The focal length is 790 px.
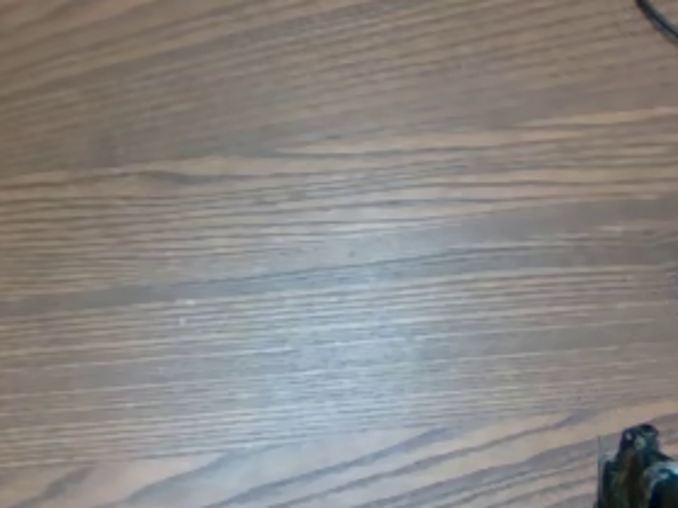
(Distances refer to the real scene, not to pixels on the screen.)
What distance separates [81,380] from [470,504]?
0.205 m

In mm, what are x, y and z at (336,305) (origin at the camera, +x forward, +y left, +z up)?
(429, 3, -27)

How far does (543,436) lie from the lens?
419mm

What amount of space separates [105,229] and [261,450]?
14.7 centimetres

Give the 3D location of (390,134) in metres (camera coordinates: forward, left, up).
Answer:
(0.462, -0.028, 0.069)

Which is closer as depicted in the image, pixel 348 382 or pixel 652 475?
pixel 652 475

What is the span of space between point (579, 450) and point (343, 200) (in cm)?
17.5

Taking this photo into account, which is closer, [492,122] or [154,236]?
[154,236]

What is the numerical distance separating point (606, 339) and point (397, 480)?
0.133m

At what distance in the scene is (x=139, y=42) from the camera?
0.467 metres

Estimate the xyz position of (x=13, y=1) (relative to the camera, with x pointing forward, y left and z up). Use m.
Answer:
(0.468, 0.206, 0.160)

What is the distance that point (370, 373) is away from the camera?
420 millimetres

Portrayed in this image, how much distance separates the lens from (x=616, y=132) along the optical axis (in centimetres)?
47.5

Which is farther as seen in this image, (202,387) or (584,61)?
(584,61)

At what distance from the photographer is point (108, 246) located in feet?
1.399

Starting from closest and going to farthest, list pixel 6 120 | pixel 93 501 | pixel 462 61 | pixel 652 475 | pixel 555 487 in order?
1. pixel 652 475
2. pixel 93 501
3. pixel 555 487
4. pixel 6 120
5. pixel 462 61

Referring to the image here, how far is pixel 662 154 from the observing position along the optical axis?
47.4 centimetres

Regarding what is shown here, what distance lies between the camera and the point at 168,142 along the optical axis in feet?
1.472

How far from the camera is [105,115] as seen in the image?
1.476 feet

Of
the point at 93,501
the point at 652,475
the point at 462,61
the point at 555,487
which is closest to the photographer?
the point at 652,475

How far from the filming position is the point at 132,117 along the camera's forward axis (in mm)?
451

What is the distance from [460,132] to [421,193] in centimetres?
4.5

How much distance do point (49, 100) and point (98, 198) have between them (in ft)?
0.235
